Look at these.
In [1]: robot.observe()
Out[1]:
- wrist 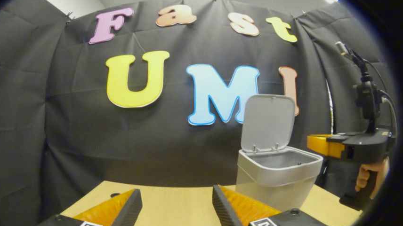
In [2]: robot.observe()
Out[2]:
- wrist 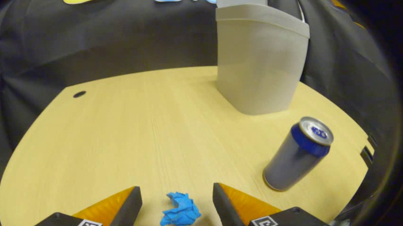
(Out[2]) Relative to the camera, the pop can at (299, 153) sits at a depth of 14.6cm.
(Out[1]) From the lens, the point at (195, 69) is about 70.7cm away.
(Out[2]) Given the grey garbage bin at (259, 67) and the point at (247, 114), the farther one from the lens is the point at (247, 114).
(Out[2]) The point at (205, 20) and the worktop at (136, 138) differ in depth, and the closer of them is the worktop at (136, 138).
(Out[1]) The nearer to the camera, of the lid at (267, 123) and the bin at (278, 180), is the bin.
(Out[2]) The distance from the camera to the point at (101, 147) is 22.9cm.
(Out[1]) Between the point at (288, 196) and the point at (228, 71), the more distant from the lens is the point at (228, 71).
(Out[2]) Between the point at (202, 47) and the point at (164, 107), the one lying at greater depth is the point at (202, 47).
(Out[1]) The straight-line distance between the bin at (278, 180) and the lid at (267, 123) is 26.0cm.
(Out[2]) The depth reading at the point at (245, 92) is 32.5cm.
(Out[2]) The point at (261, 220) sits 6.9cm from the camera.
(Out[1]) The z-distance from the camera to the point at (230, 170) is 71.7cm.
